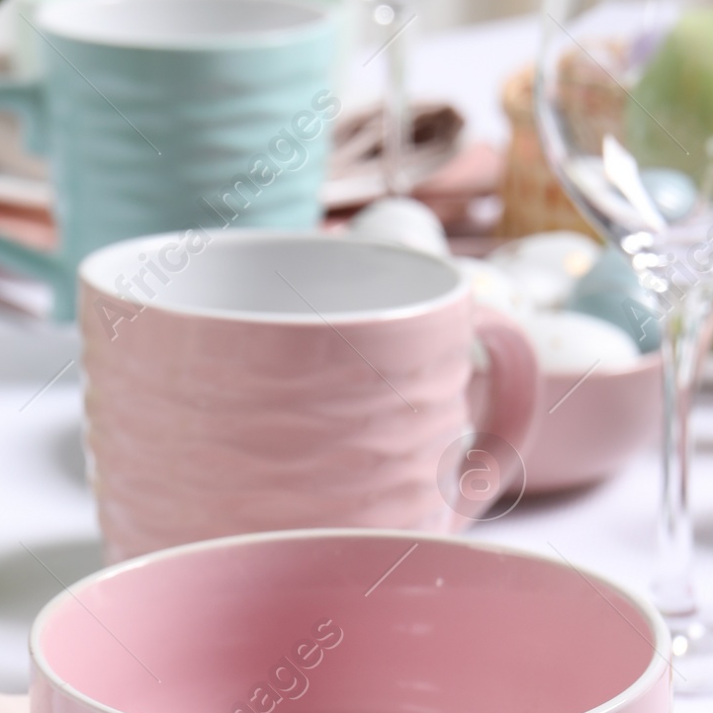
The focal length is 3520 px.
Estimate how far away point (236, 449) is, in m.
0.96
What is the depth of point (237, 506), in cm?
96.9
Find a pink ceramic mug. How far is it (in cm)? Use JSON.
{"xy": [293, 387], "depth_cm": 95.7}
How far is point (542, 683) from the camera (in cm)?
80.9
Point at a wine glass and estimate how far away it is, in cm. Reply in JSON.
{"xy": [694, 95], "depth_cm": 94.2}
